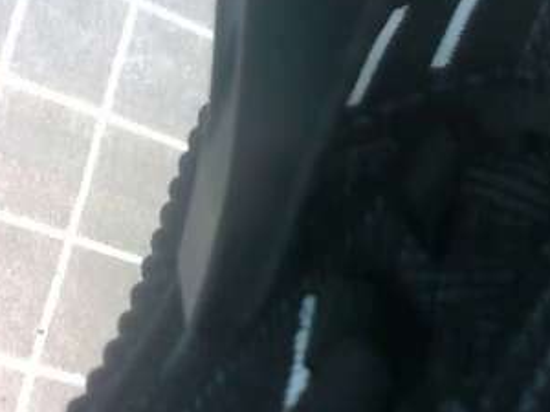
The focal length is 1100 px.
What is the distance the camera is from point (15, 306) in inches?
15.16

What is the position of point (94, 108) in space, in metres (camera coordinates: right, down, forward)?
(-0.067, -0.036, 0.413)

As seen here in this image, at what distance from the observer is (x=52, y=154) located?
402 mm

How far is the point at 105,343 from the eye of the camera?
0.397 meters

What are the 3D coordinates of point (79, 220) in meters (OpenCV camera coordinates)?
(-0.071, 0.005, 0.402)

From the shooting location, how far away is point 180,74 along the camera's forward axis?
1.418 ft

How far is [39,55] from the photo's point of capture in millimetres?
407

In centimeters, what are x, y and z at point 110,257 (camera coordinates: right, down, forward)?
(-6.0, 1.9, 40.4)

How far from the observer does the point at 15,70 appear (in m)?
0.402

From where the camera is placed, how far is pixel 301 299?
0.113 metres

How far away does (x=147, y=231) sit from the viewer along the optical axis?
41.2 cm

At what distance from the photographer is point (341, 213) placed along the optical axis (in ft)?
0.386
